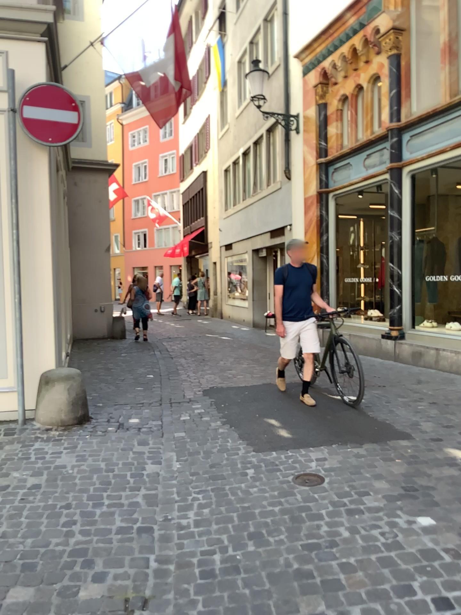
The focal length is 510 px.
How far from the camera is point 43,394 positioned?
177 inches

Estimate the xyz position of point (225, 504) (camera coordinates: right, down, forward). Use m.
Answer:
(-0.03, 1.17, 2.98)

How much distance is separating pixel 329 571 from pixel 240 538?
20.1 inches

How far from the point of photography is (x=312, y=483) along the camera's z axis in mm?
3211

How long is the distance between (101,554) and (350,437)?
225 centimetres

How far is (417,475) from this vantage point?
3270 mm

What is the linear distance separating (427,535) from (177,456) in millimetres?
1847

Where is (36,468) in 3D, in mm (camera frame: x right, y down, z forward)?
(-1341, 1116, 3488)

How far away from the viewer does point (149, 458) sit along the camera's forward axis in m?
3.71

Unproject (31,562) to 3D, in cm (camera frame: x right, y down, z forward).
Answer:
(-95, 121, 240)

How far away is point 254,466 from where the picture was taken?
353cm

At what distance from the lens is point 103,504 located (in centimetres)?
298

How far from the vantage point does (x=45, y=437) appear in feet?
13.5

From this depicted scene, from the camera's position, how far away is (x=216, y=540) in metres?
2.59

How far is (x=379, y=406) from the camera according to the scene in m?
4.93
